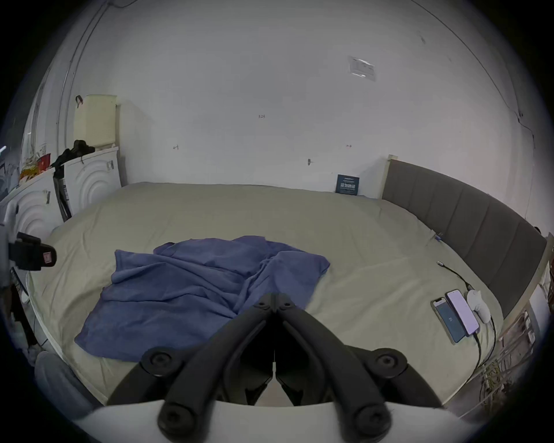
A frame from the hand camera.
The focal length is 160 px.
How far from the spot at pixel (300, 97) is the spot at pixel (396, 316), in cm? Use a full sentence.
The spot at pixel (300, 97) lies at a distance from the spot at pixel (396, 316) of about 117.6 centimetres.
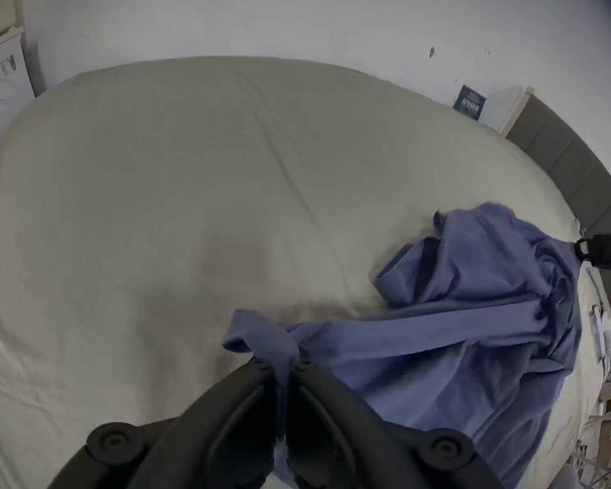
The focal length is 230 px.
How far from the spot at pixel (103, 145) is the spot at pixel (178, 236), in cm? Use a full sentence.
The spot at pixel (103, 145) lies at a distance from the spot at pixel (178, 236) of about 20.2 centimetres.
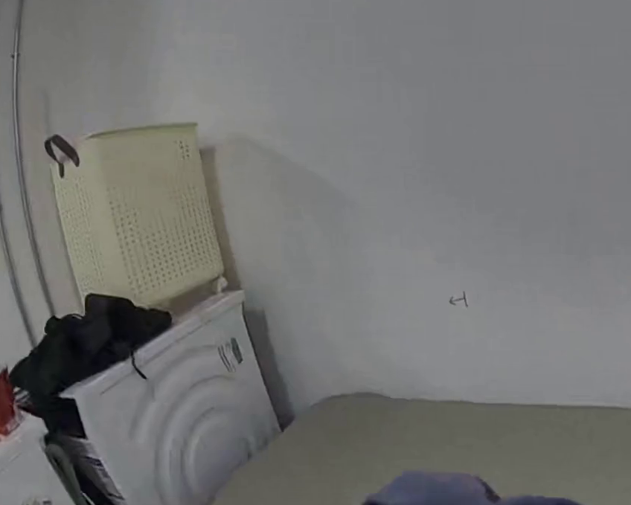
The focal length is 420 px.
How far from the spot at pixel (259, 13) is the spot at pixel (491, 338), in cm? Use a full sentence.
The spot at pixel (259, 13) lies at a distance from the spot at pixel (491, 338) of about 110.9 centimetres.
